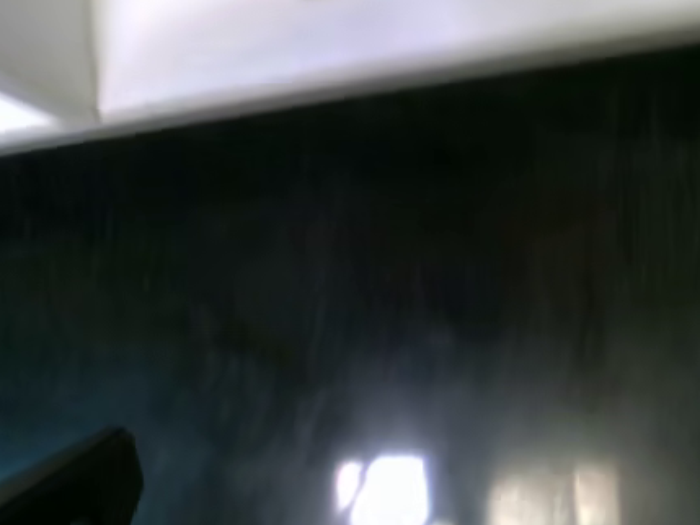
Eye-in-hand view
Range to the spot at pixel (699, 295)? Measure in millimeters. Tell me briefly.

235mm from the camera.

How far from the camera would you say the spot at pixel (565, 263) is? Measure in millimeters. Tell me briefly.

The camera is 250mm from the spot at pixel (565, 263).

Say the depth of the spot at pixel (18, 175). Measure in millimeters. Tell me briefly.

Approximately 309mm.

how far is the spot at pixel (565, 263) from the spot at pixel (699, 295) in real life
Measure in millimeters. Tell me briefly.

I'd say 63mm.

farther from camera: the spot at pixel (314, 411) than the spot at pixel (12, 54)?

yep

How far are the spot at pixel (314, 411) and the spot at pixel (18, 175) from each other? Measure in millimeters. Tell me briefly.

Estimated: 209mm.

